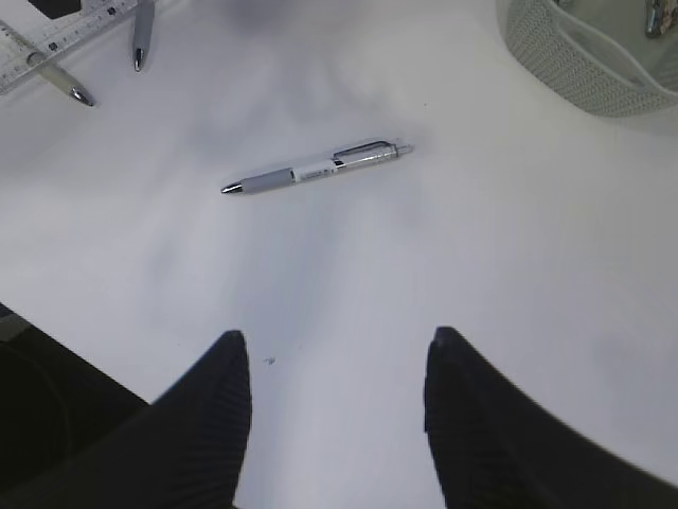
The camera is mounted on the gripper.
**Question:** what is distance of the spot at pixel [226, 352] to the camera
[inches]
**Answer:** Somewhere near 4.1 in.

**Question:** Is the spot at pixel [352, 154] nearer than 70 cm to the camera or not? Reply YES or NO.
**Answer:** YES

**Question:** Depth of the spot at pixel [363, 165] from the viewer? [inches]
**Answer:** Around 16.0 in.

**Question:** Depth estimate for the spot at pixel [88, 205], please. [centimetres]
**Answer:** Somewhere near 38.7 cm.

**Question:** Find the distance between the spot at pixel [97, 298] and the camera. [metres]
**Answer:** 0.380 m from the camera.

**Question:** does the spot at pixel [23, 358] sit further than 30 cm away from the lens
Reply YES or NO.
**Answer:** YES

